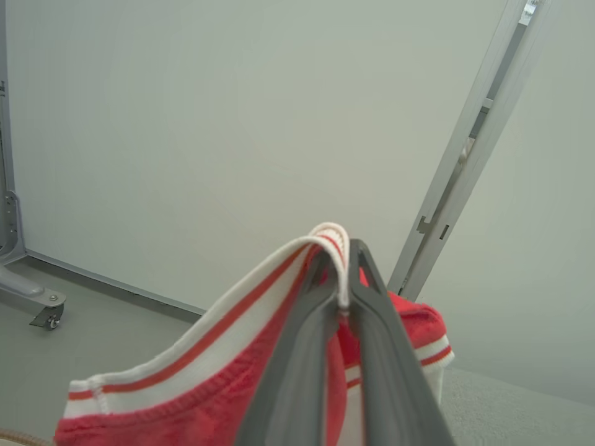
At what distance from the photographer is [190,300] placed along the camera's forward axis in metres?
0.831

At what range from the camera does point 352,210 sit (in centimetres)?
65.7

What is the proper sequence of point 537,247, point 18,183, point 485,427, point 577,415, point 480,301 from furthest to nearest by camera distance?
point 18,183, point 480,301, point 537,247, point 577,415, point 485,427

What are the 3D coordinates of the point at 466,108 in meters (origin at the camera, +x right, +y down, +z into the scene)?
(0.317, -0.217, 0.546)

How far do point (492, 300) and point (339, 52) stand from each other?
621 mm

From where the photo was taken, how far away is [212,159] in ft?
2.269

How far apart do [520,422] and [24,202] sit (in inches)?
46.27

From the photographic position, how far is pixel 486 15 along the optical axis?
49.0cm

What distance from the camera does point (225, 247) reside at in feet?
2.476

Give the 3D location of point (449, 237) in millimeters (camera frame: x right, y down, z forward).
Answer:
(331, 30, 621)

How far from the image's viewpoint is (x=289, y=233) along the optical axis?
701 millimetres

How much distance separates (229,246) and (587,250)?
80.1cm

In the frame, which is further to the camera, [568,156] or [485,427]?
[568,156]

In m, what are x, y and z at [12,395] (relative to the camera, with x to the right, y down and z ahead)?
(-0.571, 0.344, 0.607)

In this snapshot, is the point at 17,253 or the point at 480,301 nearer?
the point at 480,301

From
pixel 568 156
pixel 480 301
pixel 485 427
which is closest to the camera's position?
pixel 485 427

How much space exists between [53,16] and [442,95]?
79.1 cm

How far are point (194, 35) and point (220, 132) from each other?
0.581ft

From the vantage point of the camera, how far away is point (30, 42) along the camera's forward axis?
694 millimetres

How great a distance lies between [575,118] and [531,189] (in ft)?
0.475

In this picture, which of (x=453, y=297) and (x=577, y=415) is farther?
(x=453, y=297)

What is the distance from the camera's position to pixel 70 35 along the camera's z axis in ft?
2.192

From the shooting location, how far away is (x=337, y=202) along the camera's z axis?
65.8 cm
